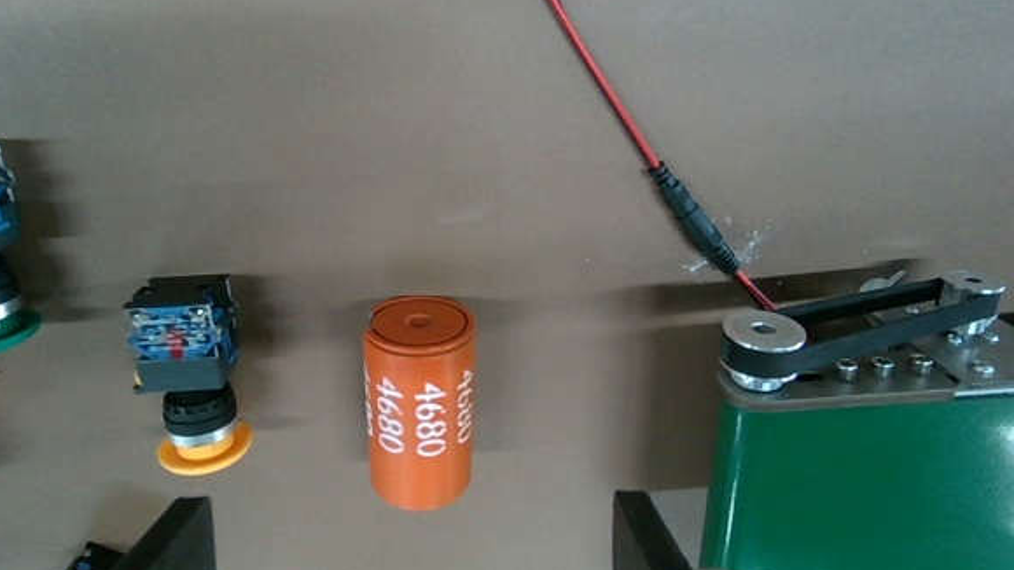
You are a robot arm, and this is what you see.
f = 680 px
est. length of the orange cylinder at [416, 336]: 88mm
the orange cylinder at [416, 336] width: 43mm
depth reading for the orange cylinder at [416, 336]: 262mm
